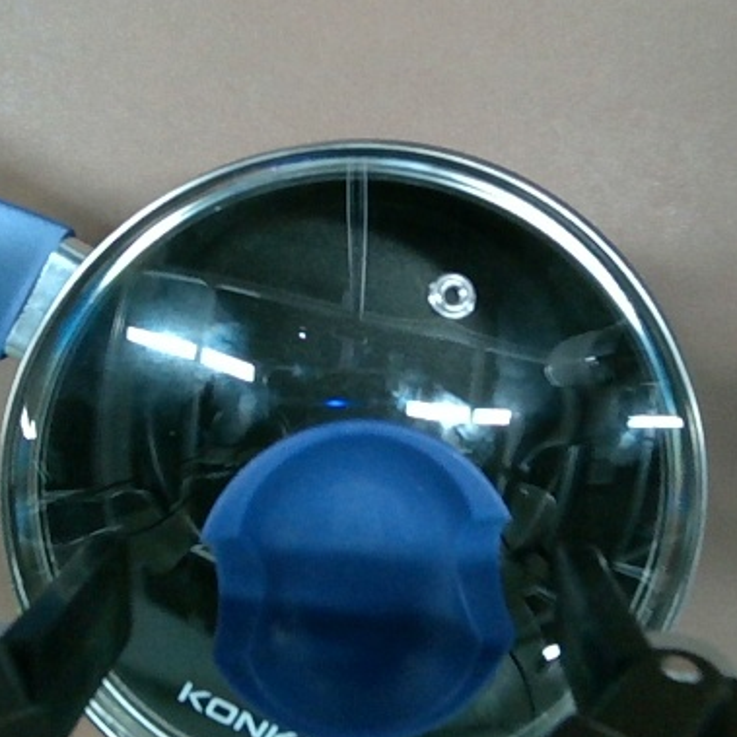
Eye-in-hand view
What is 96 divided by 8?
96 divided by 8 is 12.
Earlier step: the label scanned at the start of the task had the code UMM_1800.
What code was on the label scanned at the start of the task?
The label's code was UMM_1800.
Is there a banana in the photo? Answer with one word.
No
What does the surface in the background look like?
It is a plain, brownish-grey surface.
Is the blue knob located at (x=356, y=584) less than 1.6cm away from the gripper tips or not? Reply YES or NO.
NO
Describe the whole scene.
A round pot with a clear glass lid is seen from above on a plain brownish-grey surface. The lid has a big blue knob and a small metal vent, and part of a blue handle shows at the left. Dark gripper fingers reach in from the lower corners, and bright lights reflect off the glass.
